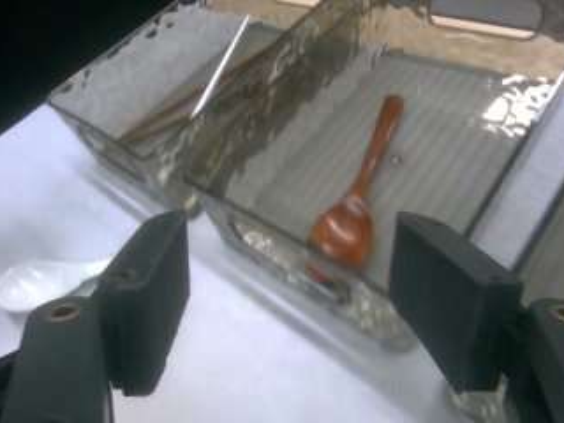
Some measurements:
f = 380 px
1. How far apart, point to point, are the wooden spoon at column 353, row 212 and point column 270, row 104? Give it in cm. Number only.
9.7
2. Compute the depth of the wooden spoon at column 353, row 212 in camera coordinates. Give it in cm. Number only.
25.7
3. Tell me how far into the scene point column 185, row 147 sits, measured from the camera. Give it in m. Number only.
0.261
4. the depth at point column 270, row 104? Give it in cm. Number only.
27.6
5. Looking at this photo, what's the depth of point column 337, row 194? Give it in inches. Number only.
11.5
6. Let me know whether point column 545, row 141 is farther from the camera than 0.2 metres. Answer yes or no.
yes
